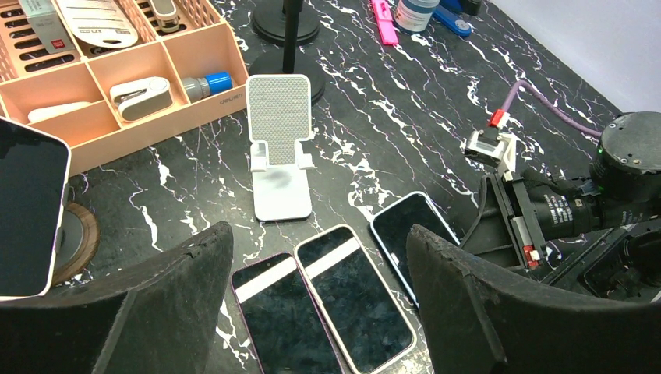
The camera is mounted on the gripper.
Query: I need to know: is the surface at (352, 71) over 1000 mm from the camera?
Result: No.
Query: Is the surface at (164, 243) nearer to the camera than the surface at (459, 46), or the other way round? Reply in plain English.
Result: The surface at (164, 243) is the nearer one.
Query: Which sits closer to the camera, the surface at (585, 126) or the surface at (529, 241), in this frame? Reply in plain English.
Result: The surface at (529, 241) is closer to the camera.
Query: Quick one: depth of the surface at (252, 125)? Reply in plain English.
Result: It's about 347 mm away.
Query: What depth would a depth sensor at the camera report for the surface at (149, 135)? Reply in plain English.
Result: Close to 404 mm.
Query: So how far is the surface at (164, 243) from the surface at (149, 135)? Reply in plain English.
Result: Looks like 135 mm.
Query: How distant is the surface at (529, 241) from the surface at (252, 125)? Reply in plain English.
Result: roughly 295 mm
